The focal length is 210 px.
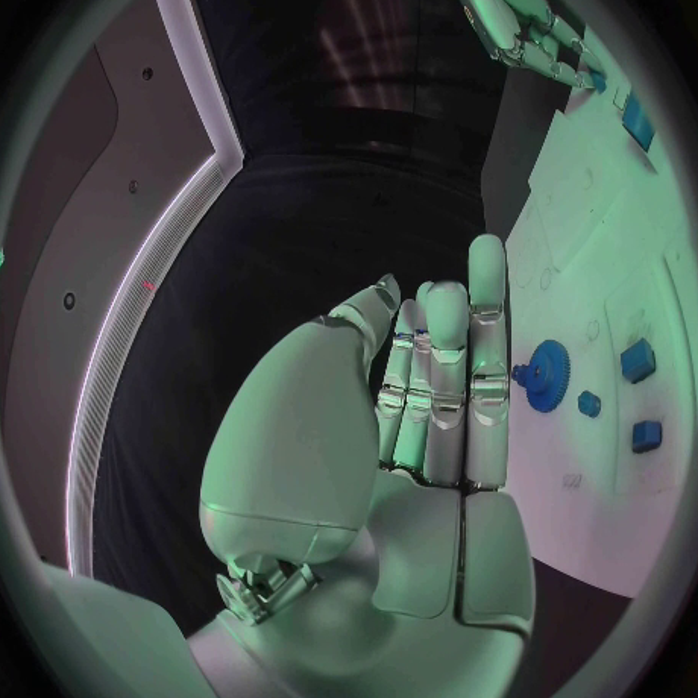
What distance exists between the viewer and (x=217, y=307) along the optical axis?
86.6cm

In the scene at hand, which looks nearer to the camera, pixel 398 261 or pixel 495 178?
pixel 495 178

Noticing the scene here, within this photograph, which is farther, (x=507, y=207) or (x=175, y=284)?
(x=175, y=284)

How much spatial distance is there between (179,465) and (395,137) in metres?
1.697

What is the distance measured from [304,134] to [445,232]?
3.679 ft

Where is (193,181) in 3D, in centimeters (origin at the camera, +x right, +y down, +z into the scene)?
(-127.8, -109.9, 118.0)

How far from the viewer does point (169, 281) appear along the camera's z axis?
108.0 cm

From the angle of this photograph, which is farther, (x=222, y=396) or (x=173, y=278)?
(x=173, y=278)

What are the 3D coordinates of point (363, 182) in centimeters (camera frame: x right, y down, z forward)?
(7.2, -67.3, 90.8)

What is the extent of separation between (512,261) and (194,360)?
1.149 m

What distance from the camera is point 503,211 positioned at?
0.333m

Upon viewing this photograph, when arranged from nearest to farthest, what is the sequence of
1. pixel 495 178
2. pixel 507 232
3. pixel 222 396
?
1. pixel 507 232
2. pixel 495 178
3. pixel 222 396

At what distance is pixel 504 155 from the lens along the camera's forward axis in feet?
1.045

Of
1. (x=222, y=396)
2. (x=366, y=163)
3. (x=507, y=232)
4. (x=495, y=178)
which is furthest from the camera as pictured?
(x=366, y=163)

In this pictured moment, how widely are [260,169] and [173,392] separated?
133.6cm

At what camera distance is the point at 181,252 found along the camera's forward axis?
1.160m

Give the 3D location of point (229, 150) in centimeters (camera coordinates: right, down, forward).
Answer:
(-104.0, -137.9, 129.0)

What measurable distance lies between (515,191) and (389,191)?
2.270ft

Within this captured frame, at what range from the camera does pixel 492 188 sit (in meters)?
0.404

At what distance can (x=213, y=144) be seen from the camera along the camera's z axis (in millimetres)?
1203

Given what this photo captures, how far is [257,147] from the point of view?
130.4cm

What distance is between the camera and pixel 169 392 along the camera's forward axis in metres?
0.784

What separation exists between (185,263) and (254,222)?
1.910ft
